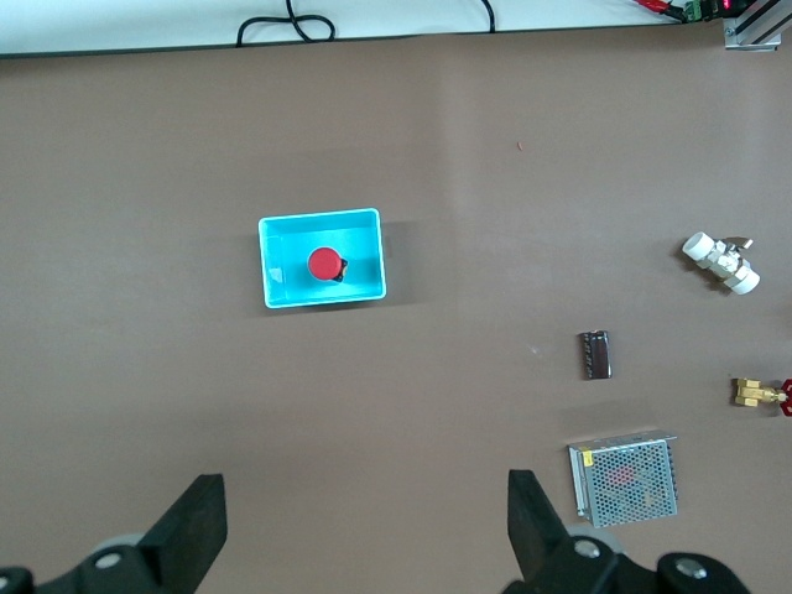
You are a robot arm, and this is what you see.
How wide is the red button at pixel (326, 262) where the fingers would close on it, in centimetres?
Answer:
Looks like 4.4 centimetres.
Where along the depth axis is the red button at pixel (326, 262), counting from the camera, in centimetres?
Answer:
Close to 56.0 centimetres.
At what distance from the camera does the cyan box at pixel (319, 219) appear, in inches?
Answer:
About 23.3 inches.
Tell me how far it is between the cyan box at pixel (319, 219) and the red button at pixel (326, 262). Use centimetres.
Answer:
Around 6.5 centimetres.
